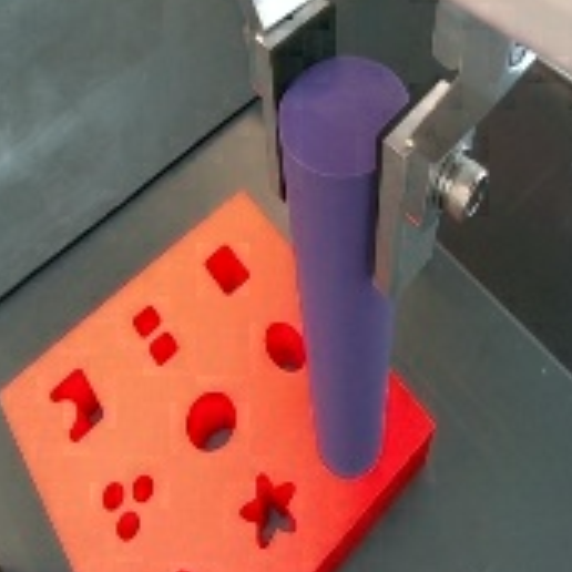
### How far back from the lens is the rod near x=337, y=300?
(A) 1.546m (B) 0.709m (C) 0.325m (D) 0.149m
D

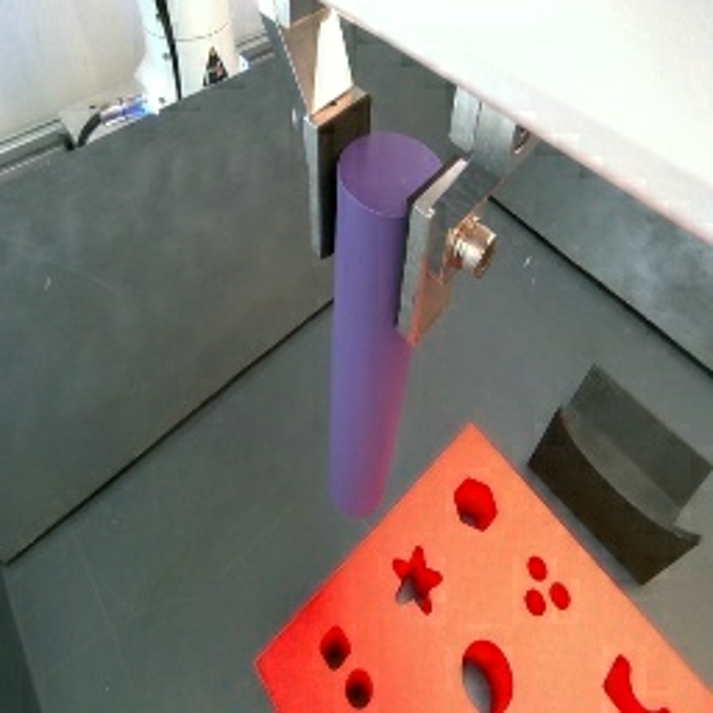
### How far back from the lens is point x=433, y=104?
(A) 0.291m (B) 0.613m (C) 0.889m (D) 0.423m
B

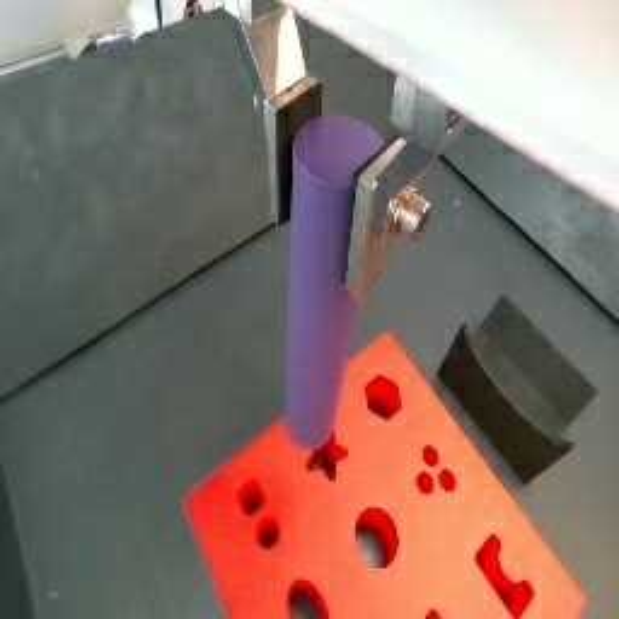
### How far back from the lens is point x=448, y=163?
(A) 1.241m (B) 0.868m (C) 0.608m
C

